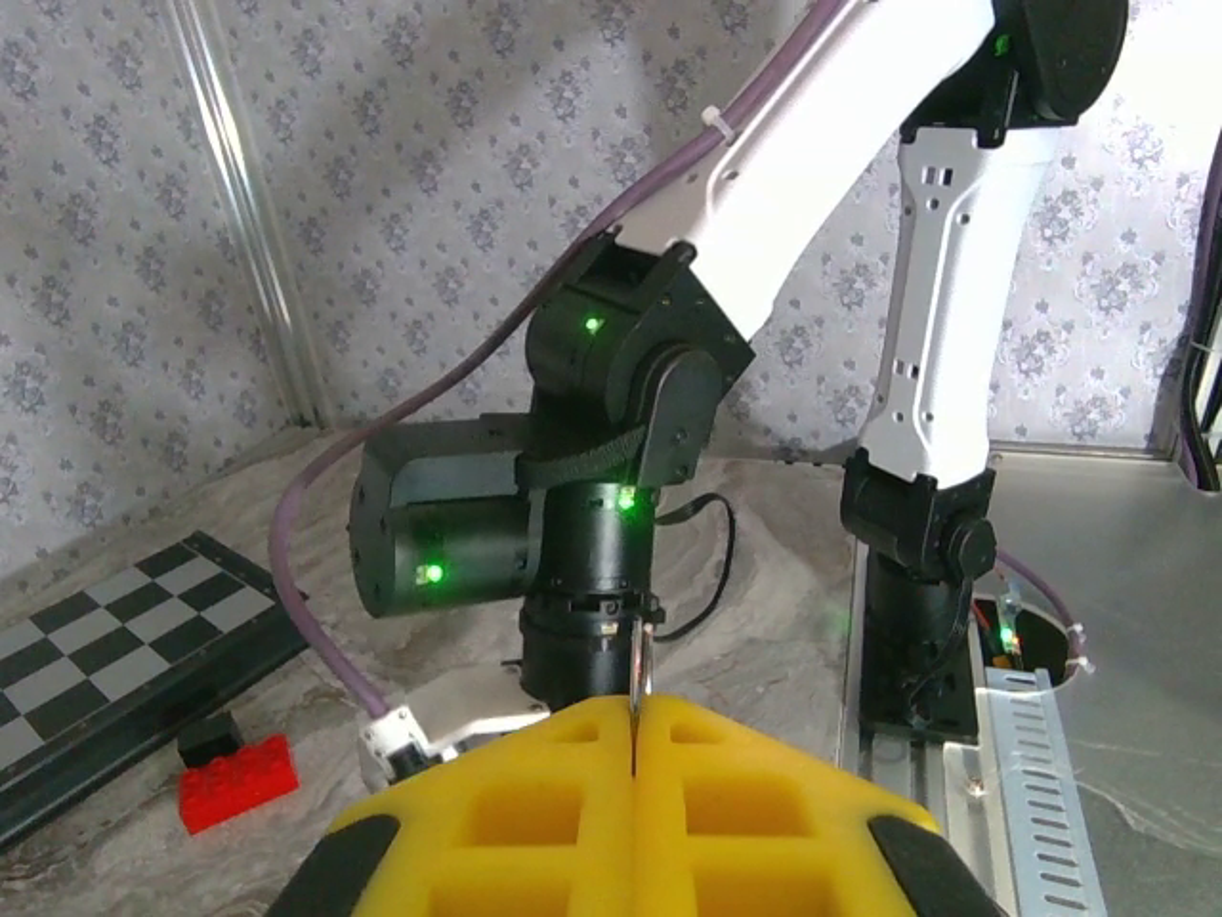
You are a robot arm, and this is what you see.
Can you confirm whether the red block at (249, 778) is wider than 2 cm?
Yes.
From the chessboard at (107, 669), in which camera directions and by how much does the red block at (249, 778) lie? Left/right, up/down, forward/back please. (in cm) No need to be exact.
Right 13 cm, down 5 cm, back 6 cm.
